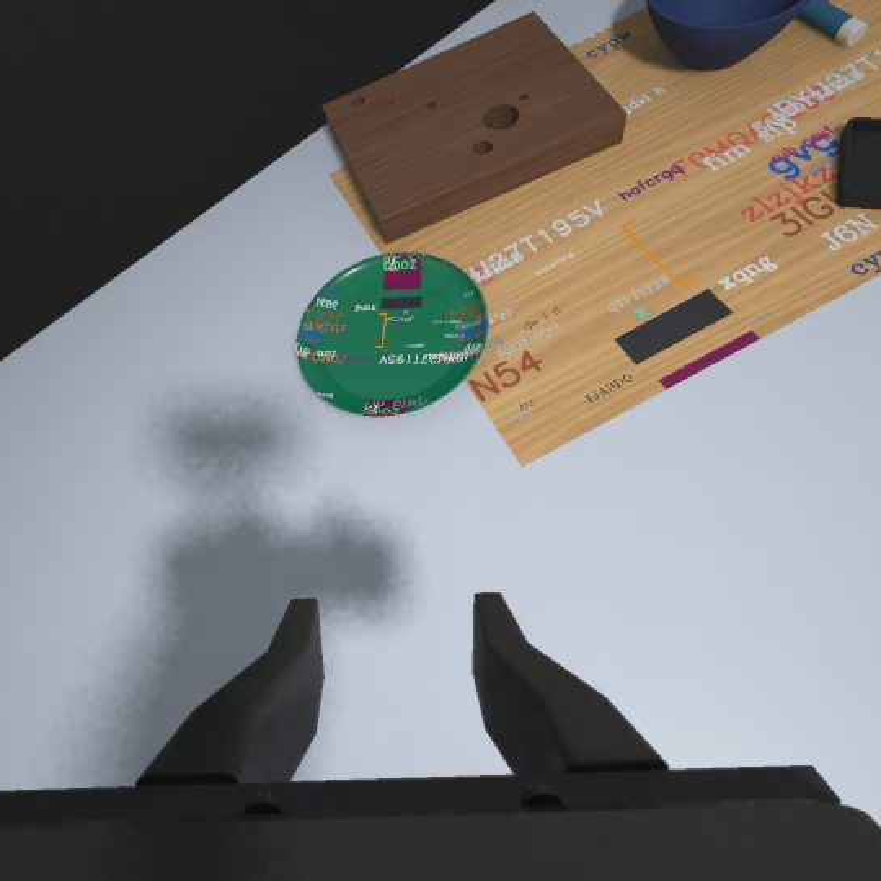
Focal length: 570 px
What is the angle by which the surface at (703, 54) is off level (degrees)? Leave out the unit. 57
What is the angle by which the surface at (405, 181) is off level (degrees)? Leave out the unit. 0
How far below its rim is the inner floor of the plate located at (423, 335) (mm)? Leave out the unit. 8
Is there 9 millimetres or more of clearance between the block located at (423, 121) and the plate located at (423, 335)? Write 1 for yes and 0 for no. 1
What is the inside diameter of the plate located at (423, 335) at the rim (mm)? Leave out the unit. 134
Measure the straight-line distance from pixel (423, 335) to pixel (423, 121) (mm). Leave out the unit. 193
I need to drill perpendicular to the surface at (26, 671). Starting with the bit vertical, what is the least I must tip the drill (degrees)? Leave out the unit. 0
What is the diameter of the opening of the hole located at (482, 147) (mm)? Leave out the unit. 15
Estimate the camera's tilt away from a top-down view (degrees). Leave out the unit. 25
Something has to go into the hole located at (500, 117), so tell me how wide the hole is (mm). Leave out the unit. 28
